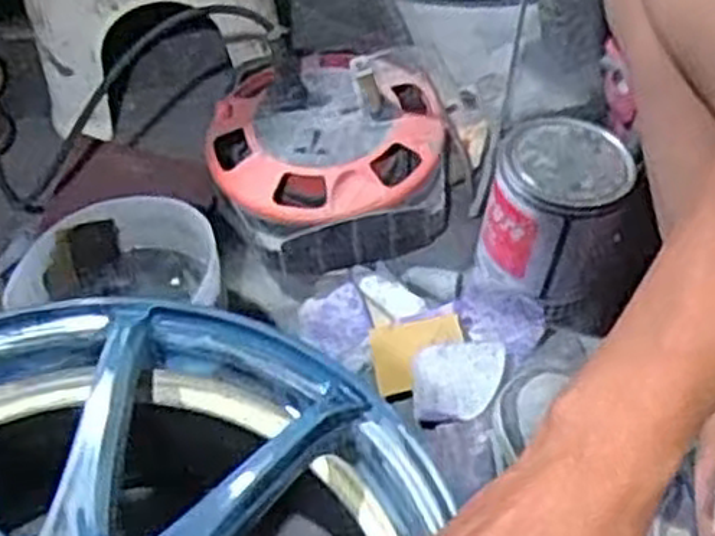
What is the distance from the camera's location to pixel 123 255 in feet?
2.697

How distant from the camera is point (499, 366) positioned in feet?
2.549

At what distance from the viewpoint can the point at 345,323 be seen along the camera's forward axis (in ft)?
2.662

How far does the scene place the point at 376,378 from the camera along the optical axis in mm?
781

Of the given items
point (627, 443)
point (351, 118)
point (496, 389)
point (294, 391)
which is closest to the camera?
point (627, 443)

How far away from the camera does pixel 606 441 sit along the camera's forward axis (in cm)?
37.6

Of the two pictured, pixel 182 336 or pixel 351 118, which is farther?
pixel 351 118

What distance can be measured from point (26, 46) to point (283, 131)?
388mm

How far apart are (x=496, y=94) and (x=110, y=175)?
343mm

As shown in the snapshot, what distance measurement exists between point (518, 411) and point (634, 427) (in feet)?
1.134

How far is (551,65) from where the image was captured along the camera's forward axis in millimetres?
862

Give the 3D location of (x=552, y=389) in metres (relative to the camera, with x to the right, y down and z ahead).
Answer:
(0.142, 0.089, 0.723)

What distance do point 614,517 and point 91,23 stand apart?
0.674 metres

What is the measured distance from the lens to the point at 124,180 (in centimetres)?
84.7

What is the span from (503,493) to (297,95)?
534 millimetres

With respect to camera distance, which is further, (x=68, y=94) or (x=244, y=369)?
(x=68, y=94)

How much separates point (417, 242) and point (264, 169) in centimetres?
14.4

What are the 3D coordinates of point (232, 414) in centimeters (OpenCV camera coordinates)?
(-7.4, 8.7, 59.0)

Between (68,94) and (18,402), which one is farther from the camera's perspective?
(68,94)

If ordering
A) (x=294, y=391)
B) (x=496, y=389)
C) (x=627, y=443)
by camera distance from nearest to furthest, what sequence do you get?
(x=627, y=443) → (x=294, y=391) → (x=496, y=389)

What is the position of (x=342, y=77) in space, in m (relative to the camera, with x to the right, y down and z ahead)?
(-0.013, -0.167, 0.867)

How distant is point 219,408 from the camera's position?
591 millimetres

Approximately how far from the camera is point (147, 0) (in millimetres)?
868
